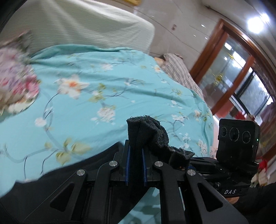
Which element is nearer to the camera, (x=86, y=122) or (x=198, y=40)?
(x=86, y=122)

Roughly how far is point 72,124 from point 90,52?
0.381m

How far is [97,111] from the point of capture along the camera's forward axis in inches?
11.17

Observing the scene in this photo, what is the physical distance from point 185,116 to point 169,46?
52.38 inches

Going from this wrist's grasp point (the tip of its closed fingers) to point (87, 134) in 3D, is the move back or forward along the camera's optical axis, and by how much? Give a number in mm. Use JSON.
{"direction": "forward", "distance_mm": 98}

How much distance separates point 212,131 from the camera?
404 mm

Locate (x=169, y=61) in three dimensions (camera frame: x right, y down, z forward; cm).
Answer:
(46.3, -76.0, 128.8)

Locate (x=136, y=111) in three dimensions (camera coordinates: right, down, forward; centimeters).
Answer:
(0.4, -1.5, 33.6)

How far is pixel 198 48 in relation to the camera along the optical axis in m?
1.302

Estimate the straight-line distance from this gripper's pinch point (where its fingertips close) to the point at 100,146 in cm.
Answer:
12.3

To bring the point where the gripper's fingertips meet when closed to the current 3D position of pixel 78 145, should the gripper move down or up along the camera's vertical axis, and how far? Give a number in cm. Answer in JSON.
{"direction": "down", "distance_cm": 2.9}

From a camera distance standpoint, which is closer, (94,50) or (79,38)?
(79,38)

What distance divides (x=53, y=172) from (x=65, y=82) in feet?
0.884

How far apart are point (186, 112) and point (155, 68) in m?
0.380

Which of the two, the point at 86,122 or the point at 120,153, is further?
the point at 86,122

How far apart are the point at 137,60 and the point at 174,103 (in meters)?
0.355

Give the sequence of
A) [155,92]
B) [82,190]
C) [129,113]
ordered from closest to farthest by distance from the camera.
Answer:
[82,190] < [129,113] < [155,92]

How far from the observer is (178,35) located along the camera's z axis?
1.117 m

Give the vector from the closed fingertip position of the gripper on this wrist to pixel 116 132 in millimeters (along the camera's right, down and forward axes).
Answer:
(-46, 4, 129)

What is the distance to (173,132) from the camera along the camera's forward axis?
1.071 ft

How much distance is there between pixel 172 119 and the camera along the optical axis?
37.2 centimetres

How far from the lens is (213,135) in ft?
1.299

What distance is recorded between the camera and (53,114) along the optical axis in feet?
0.709

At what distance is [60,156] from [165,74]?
0.708 metres

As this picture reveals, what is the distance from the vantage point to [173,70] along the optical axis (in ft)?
4.288

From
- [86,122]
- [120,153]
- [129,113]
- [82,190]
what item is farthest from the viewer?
[129,113]

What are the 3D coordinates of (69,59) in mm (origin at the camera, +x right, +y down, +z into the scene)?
(-263, -227, 320)
